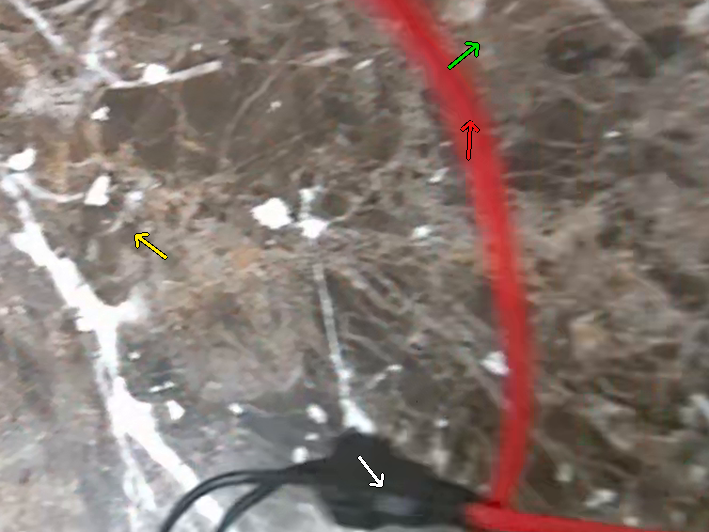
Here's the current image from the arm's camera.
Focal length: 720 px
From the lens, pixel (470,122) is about 0.184 metres away.
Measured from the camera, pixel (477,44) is 0.187 metres away.
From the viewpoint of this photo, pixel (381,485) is 0.173 metres away.
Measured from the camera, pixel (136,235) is 0.209 metres away.
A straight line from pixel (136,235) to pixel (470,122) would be 0.099 metres long.
